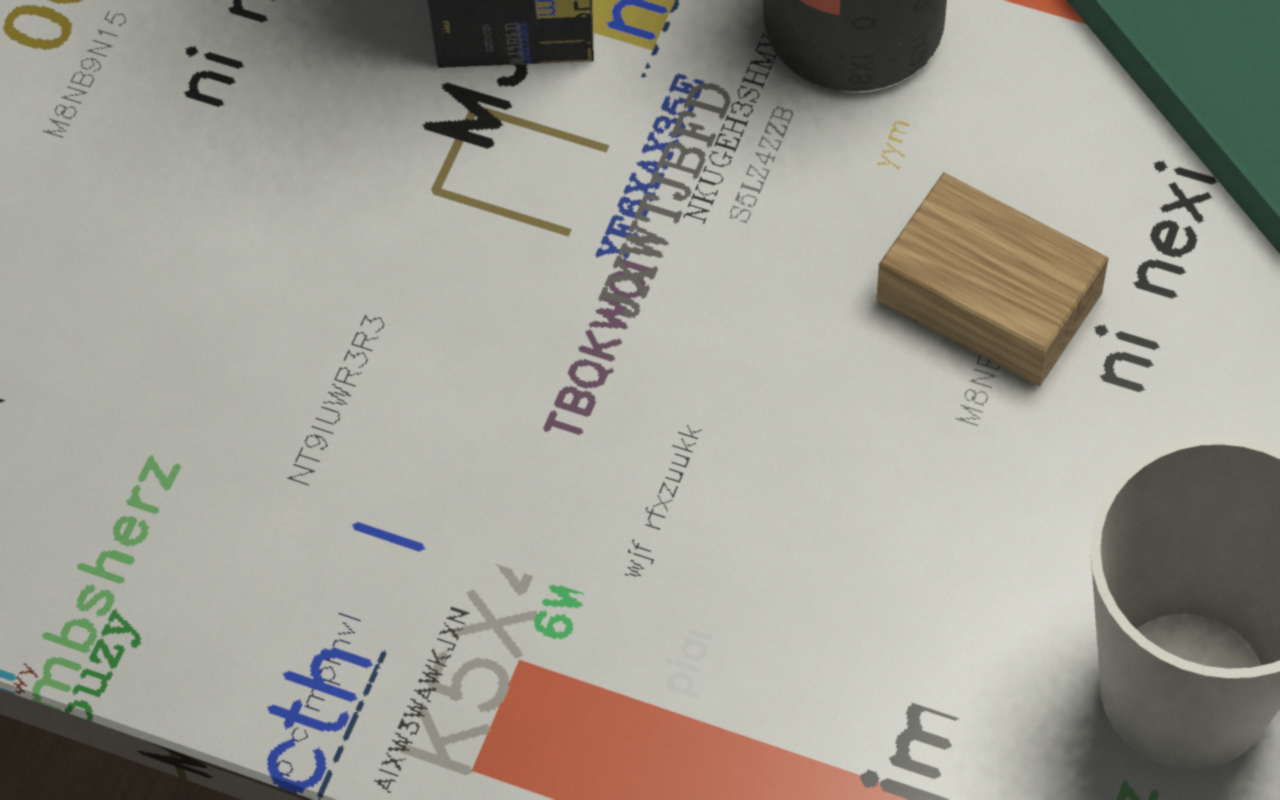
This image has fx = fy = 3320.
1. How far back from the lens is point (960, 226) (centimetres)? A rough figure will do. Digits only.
114
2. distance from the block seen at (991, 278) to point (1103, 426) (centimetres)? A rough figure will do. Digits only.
6
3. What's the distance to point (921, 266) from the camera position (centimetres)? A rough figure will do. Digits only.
113
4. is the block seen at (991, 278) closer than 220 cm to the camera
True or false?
True.
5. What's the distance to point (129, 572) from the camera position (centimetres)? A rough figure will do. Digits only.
112
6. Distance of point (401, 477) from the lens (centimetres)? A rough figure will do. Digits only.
113
